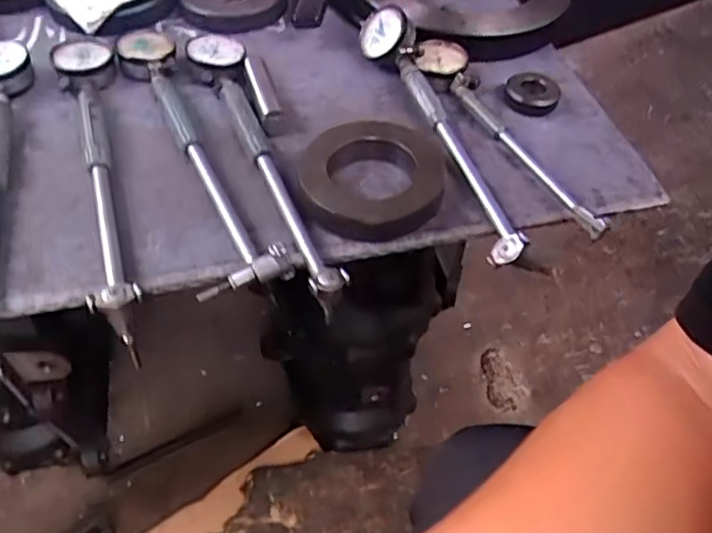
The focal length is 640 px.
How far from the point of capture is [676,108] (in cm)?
139.7

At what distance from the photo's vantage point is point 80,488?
86.0 cm

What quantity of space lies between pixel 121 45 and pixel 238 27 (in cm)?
12.0

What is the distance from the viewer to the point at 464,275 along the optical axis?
0.99 m

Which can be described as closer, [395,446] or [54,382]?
[54,382]

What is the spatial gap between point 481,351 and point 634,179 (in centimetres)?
50.0

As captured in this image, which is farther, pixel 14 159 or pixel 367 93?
pixel 367 93

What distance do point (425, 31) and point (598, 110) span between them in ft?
0.62

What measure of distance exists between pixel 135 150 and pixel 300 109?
148mm

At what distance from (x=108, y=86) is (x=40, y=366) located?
0.29 meters

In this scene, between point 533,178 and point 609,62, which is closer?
point 533,178

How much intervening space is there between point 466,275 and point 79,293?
64.8 cm

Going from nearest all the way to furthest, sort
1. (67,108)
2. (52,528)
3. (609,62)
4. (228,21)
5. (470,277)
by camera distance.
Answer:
(67,108), (228,21), (52,528), (470,277), (609,62)

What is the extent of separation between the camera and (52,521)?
0.85 m

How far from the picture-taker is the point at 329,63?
649 mm

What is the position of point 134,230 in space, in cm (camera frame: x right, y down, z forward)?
(-17.1, -2.8, 49.8)

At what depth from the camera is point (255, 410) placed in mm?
972

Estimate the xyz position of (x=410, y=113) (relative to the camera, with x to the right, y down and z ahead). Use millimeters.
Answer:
(54, -150, 621)

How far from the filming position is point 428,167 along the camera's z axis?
0.53 m

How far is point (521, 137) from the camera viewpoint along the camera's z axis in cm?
58.3

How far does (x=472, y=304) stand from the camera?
3.296 feet

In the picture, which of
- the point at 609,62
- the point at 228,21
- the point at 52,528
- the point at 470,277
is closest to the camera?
the point at 228,21

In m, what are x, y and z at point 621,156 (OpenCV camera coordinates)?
(0.238, -0.099, 0.565)
